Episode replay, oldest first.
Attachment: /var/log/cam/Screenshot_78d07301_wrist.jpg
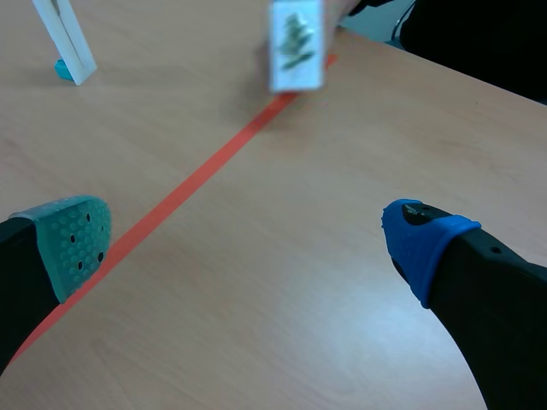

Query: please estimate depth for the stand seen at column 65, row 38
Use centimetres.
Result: 43.1 centimetres
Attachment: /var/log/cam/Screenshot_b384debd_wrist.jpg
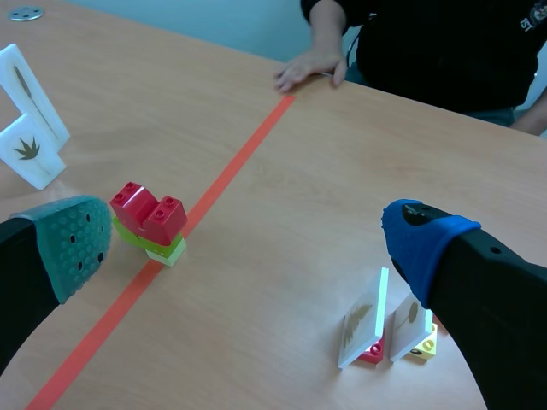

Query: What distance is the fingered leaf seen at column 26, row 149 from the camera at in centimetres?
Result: 40.9 centimetres
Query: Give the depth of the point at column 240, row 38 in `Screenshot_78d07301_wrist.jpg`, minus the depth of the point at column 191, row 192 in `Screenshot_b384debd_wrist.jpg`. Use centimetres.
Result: 11.3 centimetres
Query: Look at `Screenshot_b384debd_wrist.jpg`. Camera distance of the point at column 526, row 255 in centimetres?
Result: 42.1 centimetres
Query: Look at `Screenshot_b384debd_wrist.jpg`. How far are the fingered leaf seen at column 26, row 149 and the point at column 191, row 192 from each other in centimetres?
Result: 20.7 centimetres
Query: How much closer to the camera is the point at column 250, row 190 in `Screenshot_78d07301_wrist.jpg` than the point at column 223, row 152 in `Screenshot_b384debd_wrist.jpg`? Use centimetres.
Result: 12.2 centimetres
